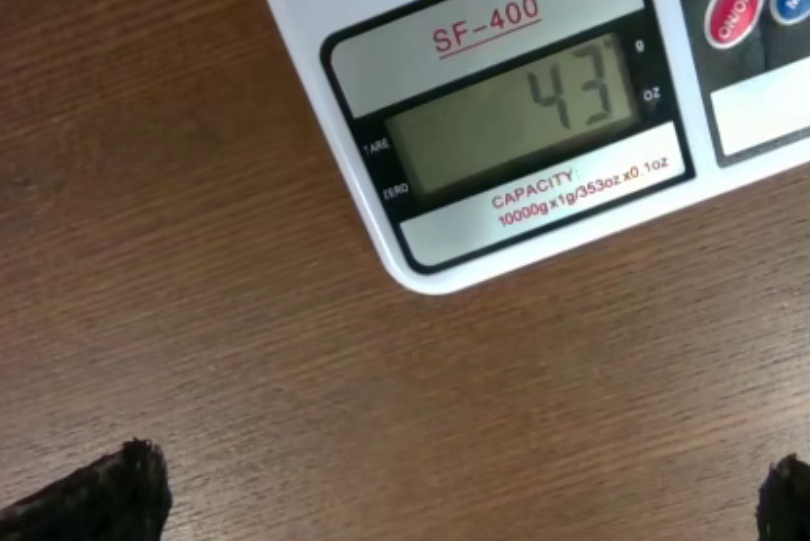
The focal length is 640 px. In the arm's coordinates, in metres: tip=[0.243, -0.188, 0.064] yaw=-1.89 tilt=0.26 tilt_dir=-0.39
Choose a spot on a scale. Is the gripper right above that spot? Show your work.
Scale: pixel (576, 67)
Where the gripper would land: (466, 336)
Error right in the image ≈ 0.023 m
Error up in the image ≈ 0.068 m
Image right, in the arm's axes = (cos(yaw), sin(yaw)) = (cos(-1.89), sin(-1.89)) = (-0.314, -0.949)
Image up, in the arm's axes = (-sin(yaw), cos(yaw)) = (0.949, -0.314)
Move = error right × image right + error up × image up = 0.023 × (-0.314, -0.949) + 0.068 × (0.949, -0.314) = (0.057, -0.043) m
Goal = tip + move = (0.243, -0.188) + (0.057, -0.043) = (0.300, -0.231) m
Distance to move = √(0.057² + (-0.043)²) = 0.071 m
Lined up (within 0.02 m)? 0.071 ≥ 0.02, so no
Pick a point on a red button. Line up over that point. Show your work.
Red button: pixel (736, 2)
Where the gripper would land: (466, 336)
Error right in the image ≈ 0.056 m
Error up in the image ≈ 0.081 m
Image right, in the arm's axes = (cos(yaw), sin(yaw)) = (cos(-1.89), sin(-1.89)) = (-0.314, -0.949)
Image up, in the arm's axes = (-sin(yaw), cos(yaw)) = (0.949, -0.314)
Move = error right × image right + error up × image up = 0.056 × (-0.314, -0.949) + 0.081 × (0.949, -0.314) = (0.059, -0.079) m
Goal = tip + move = (0.243, -0.188) + (0.059, -0.079) = (0.302, -0.267) m
Distance to move = √(0.059² + (-0.079)²) = 0.099 m
Lined up before moving (within 0.02 m)? 0.099 ≥ 0.02, so no
